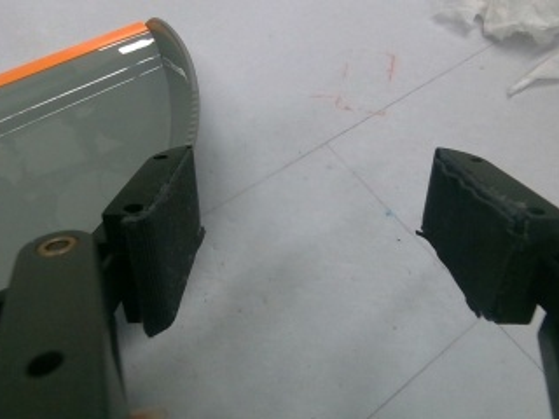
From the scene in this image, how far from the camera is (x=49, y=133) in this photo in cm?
17.4

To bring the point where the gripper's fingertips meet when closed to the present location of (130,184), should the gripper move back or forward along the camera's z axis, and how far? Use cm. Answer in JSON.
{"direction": "back", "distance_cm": 1.8}

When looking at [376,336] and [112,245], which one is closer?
[112,245]

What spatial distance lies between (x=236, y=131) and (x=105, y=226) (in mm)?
105

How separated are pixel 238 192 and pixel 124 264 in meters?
0.082

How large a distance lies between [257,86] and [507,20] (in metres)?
0.146

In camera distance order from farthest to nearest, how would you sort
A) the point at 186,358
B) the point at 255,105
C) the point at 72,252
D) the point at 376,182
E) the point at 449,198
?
the point at 255,105
the point at 376,182
the point at 186,358
the point at 449,198
the point at 72,252

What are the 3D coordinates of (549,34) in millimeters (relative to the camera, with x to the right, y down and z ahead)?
(146, -95, 199)

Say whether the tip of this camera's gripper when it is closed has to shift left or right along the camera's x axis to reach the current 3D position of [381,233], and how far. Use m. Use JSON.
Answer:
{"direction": "right", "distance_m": 0.033}

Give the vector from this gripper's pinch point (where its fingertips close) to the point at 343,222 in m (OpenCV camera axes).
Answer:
(0.018, 0.010, 0.044)

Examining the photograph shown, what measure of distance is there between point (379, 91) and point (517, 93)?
67mm

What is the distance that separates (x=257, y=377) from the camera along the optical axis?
0.126 m

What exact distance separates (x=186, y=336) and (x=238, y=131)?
91 mm

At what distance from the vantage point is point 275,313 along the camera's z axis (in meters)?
0.136

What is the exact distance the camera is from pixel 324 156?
0.548 feet

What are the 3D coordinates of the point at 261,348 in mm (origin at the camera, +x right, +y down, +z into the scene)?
(-6, 48, 130)

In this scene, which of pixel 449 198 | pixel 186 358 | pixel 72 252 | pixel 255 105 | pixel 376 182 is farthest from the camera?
pixel 255 105

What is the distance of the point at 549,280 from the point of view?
0.242 feet

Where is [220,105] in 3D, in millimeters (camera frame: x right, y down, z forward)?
(-28, -50, 182)

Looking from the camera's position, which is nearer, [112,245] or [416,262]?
[112,245]

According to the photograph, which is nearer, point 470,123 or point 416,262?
point 416,262

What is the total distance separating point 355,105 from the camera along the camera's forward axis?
0.180m

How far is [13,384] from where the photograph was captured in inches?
1.98

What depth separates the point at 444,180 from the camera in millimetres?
97

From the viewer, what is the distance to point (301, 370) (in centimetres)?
12.6

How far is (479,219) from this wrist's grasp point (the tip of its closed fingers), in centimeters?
4.5
